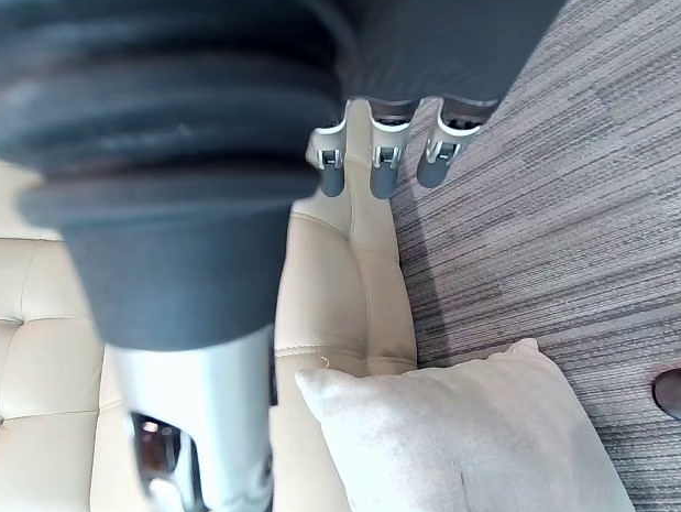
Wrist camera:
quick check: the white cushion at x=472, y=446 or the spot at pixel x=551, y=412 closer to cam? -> The white cushion at x=472, y=446
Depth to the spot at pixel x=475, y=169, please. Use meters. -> 0.667 meters
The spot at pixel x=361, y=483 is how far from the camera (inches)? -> 10.0 inches
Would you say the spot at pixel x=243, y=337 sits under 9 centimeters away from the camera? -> Yes
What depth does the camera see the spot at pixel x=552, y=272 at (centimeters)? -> 52.6 centimeters
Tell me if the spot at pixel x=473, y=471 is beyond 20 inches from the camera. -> No
